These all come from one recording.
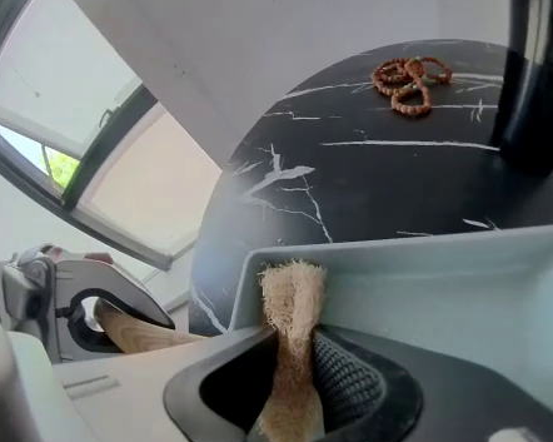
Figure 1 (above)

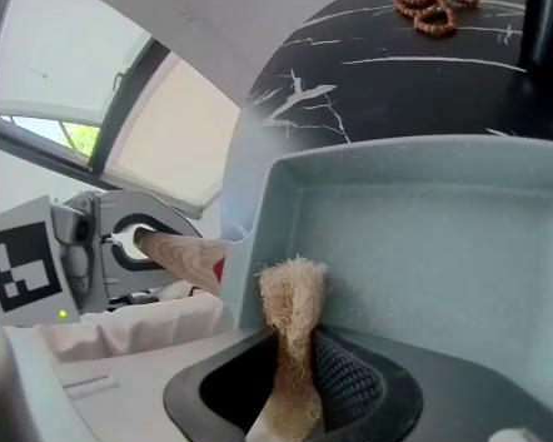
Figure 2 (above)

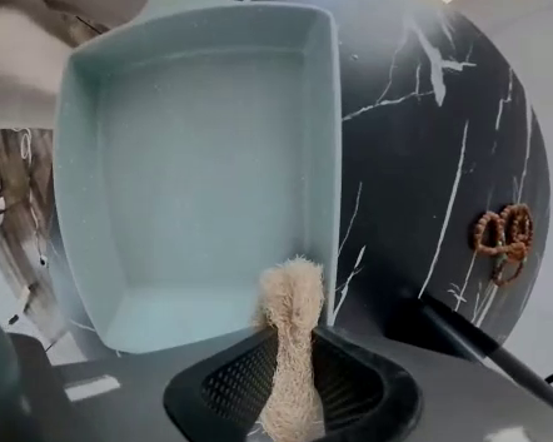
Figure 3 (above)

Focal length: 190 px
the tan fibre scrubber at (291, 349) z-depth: 94 mm.
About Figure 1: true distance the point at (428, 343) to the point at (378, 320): 32 mm.
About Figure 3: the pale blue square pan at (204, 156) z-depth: 114 mm.
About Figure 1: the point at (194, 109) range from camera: 495 mm.
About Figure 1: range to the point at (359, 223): 134 mm.
